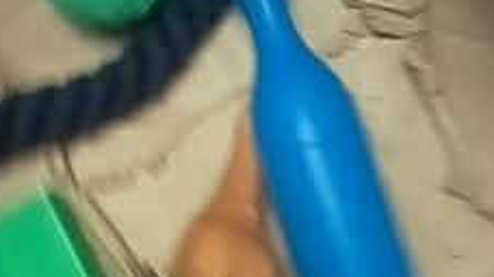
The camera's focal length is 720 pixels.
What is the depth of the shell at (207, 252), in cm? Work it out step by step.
Real span ≈ 2.9 cm
Endpoints: (169, 260), (269, 240)
Span in pixels = √((269 − 169)² + (260 − 240)²) = 102 px
Depth = focal length × real span ÷ span in pixels = 720 × 2.9 ÷ 102 = 20.5 cm
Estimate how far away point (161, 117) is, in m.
0.228
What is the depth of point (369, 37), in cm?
22.7
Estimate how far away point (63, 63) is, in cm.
22.7
